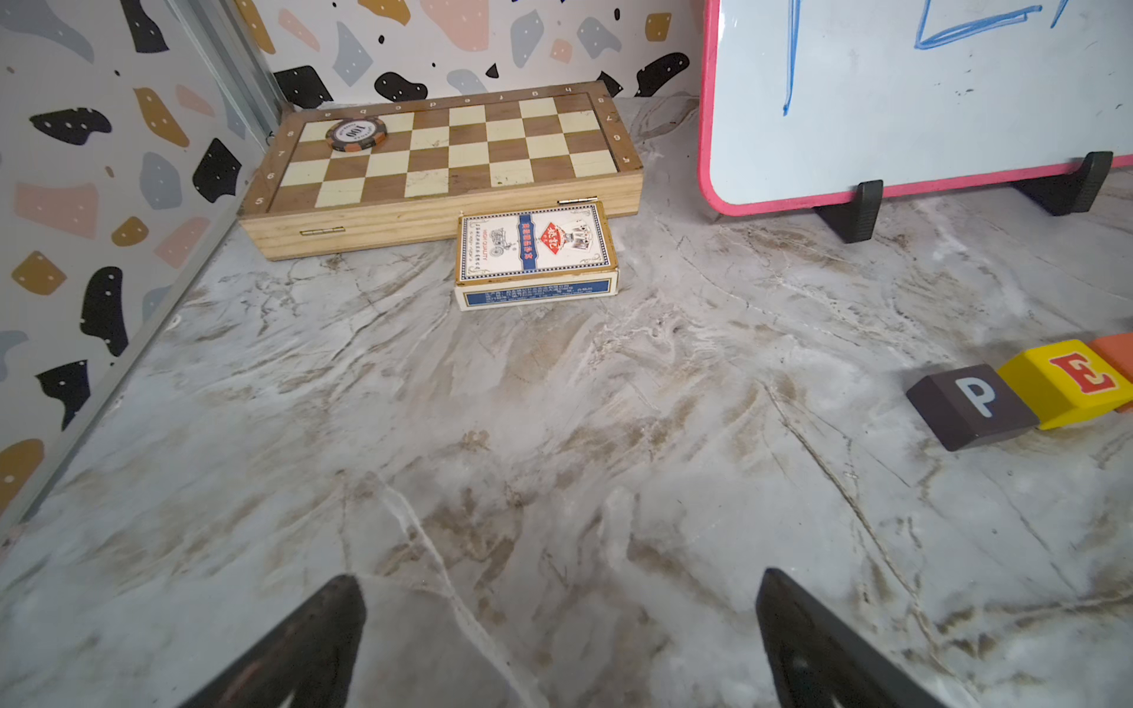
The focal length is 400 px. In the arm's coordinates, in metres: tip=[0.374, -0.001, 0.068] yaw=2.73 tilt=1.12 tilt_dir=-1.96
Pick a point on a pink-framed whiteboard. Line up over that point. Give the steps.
Pink-framed whiteboard: at (894, 116)
Going straight down, the gripper lands at: (566, 626)
Gap right in the picture ≈ 0.181 m
Gap up in the picture ≈ 0.215 m
Picture right, in the arm's axes = (cos(yaw), sin(yaw)) = (cos(2.73), sin(2.73)) = (-0.916, 0.400)
Picture up, in the arm's axes = (-sin(yaw), cos(yaw)) = (-0.400, -0.916)
Move = gap right · picture right + gap up · picture up = 0.181 · (-0.916, 0.400) + 0.215 · (-0.400, -0.916) = (-0.252, -0.125) m
New position = tip + move = (0.374, -0.001) + (-0.252, -0.125) = (0.122, -0.126) m
Distance to move = √((-0.252)² + (-0.125)²) = 0.281 m
Lined up already (within 0.02 m)? 0.281 ≥ 0.02, so no
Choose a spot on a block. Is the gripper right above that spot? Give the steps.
Block: at (965, 402)
Going straight down, the gripper lands at: (566, 626)
Gap right in the picture ≈ 0.170 m
Gap up in the picture ≈ 0.074 m
Picture right, in the arm's axes = (cos(yaw), sin(yaw)) = (cos(2.73), sin(2.73)) = (-0.916, 0.400)
Picture up, in the arm's axes = (-sin(yaw), cos(yaw)) = (-0.400, -0.916)
Move = gap right · picture right + gap up · picture up = 0.170 · (-0.916, 0.400) + 0.074 · (-0.400, -0.916) = (-0.185, 0.000) m
New position = tip + move = (0.374, -0.001) + (-0.185, 0.000) = (0.189, -0.001) m
Distance to move = √((-0.185)² + 0.000²) = 0.185 m
Lined up (within 0.02 m)? 0.185 ≥ 0.02, so no
